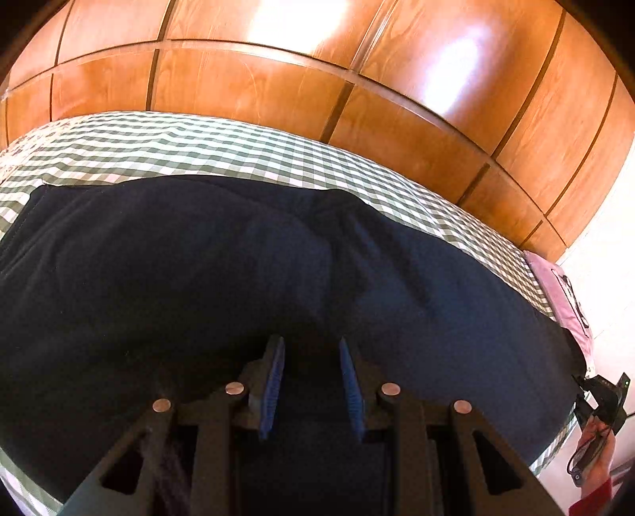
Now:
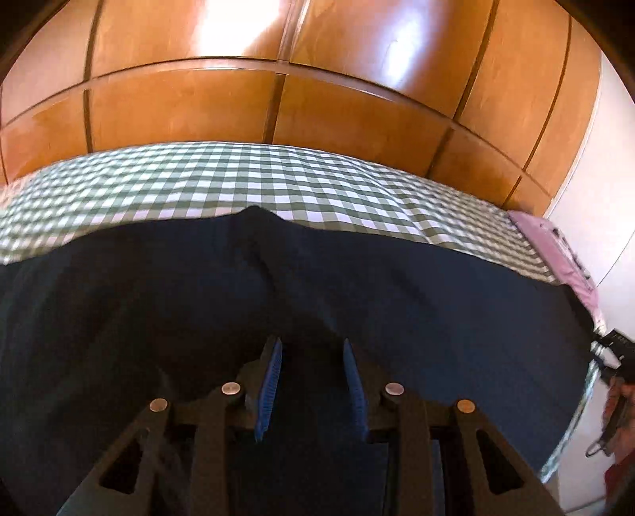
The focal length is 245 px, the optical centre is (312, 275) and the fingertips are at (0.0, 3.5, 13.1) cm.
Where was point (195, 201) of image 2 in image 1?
[267, 177]
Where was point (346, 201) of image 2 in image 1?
[395, 210]
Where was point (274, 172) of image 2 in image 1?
[335, 170]
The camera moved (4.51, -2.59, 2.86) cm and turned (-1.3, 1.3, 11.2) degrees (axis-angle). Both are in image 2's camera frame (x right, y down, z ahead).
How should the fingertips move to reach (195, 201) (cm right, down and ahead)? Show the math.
In image 1: (267, 177)
Lens distortion: too large to triangulate
Estimated depth ~ 22.6 cm
Right of the camera ~ -12.3 cm
Down from the camera ~ -7.8 cm
Offset = (right, down, depth) - fingertips = (-12.3, -7.8, 22.6) - (0.0, 3.5, 13.1) = (-12.3, -11.3, 9.5) cm
Between the fingers? no
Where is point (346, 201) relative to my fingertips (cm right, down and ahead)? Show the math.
In image 1: (395, 210)
Lens distortion: too large to triangulate
Estimated depth ~ 28.3 cm
Right of the camera ~ 4.0 cm
Down from the camera ~ -8.9 cm
Offset = (right, down, depth) - fingertips = (4.0, -8.9, 28.3) - (0.0, 3.5, 13.1) = (4.0, -12.4, 15.2) cm
Between the fingers? no
